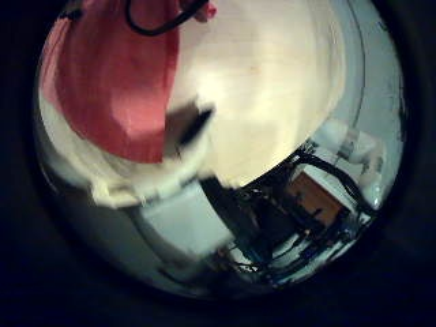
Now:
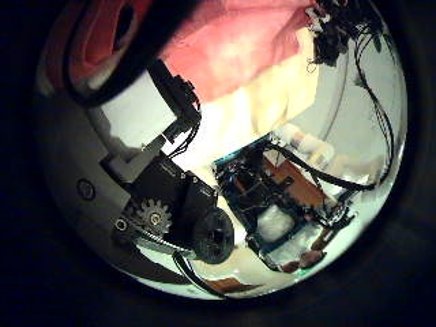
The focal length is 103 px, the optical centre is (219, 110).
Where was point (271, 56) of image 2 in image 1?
out of view
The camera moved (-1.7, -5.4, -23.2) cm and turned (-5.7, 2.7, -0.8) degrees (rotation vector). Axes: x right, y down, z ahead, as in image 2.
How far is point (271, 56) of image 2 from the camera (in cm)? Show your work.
Same point in image 1: out of view, so can't triangulate
Estimated depth: about 27.3 cm
